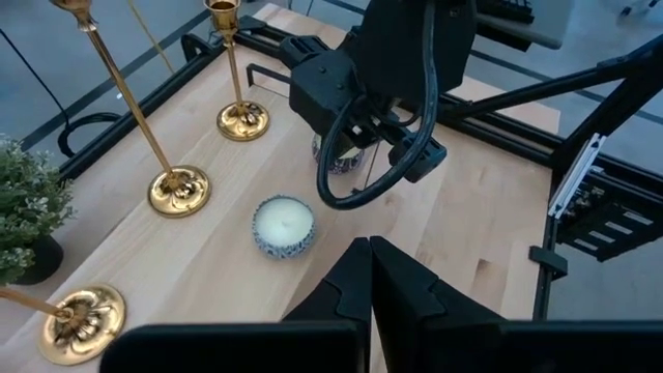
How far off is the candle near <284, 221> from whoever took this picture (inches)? The depth is 13.0 in.
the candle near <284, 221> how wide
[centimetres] Something like 6.0 cm.
